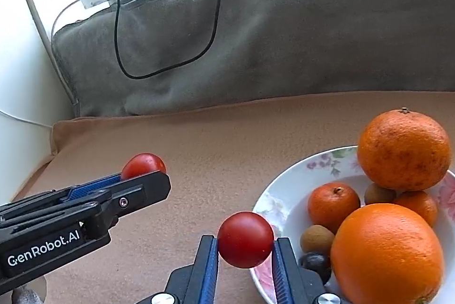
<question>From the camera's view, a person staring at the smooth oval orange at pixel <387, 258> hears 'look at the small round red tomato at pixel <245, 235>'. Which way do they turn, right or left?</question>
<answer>Left</answer>
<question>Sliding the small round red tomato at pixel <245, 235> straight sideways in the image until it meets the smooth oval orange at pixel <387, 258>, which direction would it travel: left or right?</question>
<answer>Right</answer>
